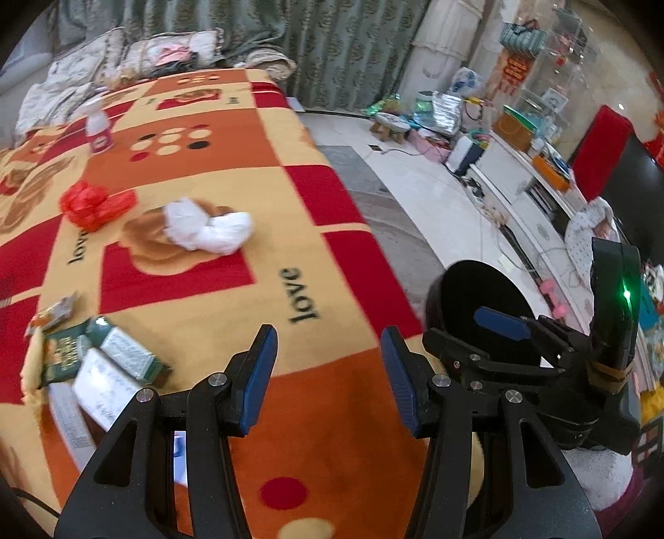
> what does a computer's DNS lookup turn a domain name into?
An IP address
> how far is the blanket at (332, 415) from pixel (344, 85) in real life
2.288 metres
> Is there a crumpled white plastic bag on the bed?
Yes, a crumpled white bag is lying on the bed.
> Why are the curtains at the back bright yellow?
They aren't yellow, the curtains are a grayish green.
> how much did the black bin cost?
Can't tell from the photo.
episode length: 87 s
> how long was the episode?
87 s
